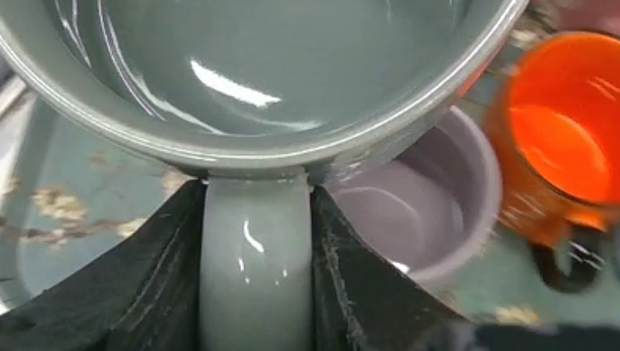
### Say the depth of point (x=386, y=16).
14.9 centimeters

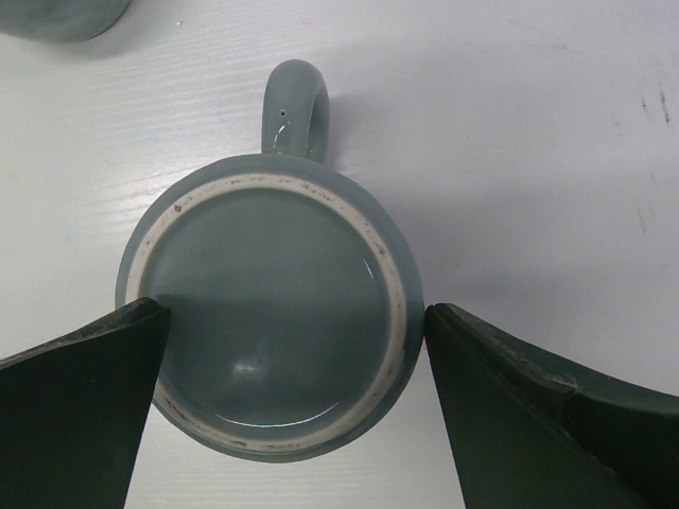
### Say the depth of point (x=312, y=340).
14.0 centimeters

